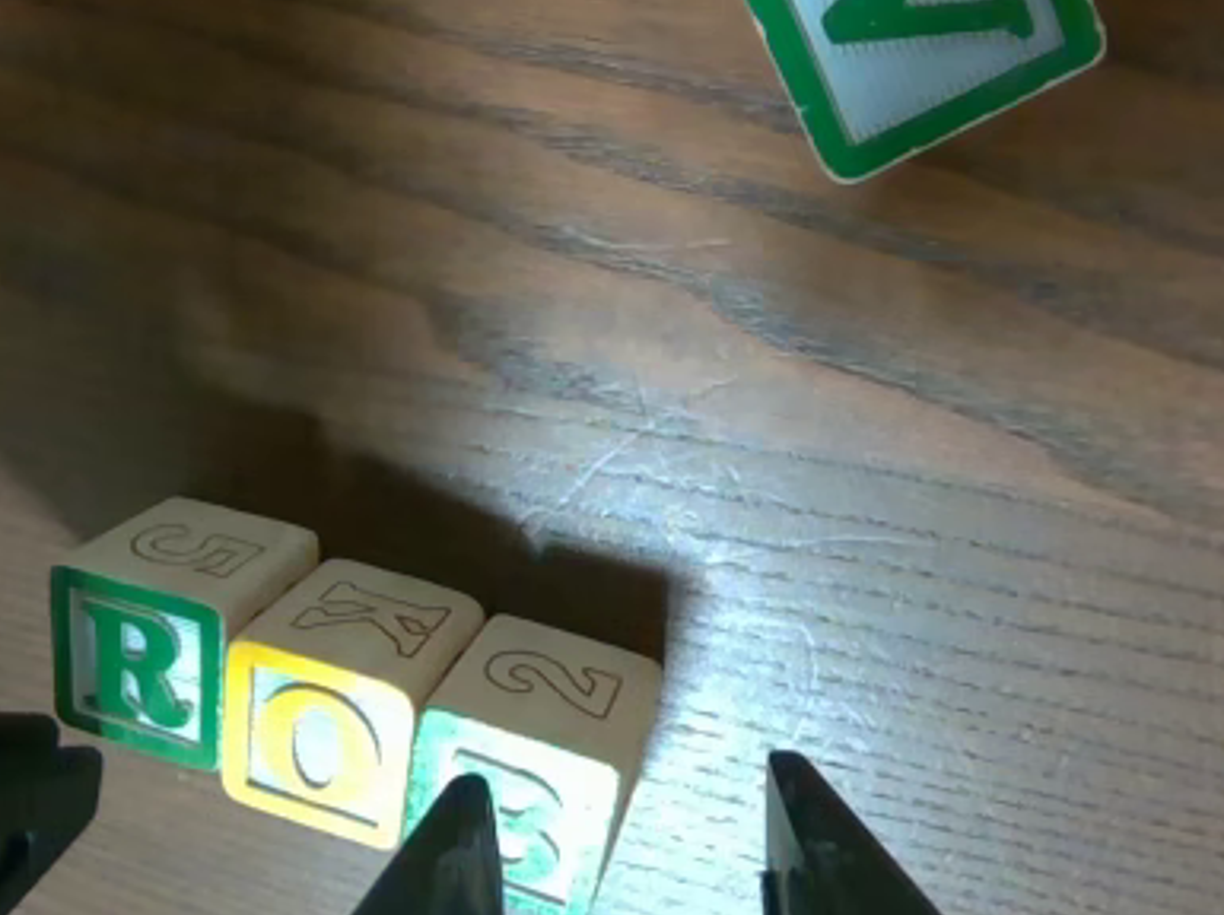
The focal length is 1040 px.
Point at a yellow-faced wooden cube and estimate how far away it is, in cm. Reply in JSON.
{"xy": [338, 662], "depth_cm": 14.9}
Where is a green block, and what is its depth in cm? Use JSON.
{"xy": [551, 783], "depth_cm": 14.4}
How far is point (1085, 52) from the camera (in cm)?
10.1
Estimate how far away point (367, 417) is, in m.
0.17
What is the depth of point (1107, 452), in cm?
14.2
